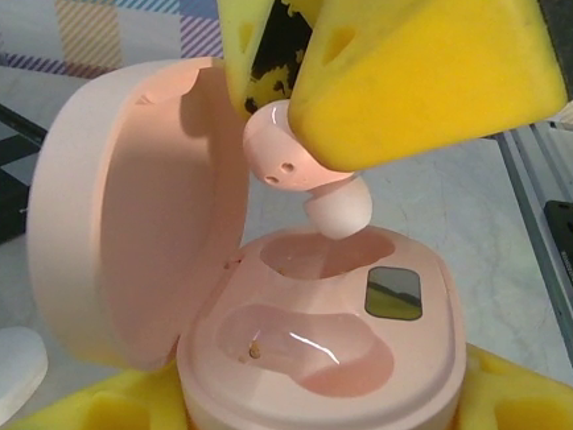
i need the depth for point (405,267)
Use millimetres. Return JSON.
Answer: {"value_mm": 86}
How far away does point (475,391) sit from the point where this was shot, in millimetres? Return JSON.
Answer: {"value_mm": 68}
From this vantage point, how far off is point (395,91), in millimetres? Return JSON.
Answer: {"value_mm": 69}
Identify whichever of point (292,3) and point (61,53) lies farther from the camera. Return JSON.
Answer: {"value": "point (61,53)"}
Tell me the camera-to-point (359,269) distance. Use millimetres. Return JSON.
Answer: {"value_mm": 85}
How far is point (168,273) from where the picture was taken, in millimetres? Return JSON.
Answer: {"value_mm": 78}
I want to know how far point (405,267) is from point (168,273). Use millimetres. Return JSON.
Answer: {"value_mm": 38}
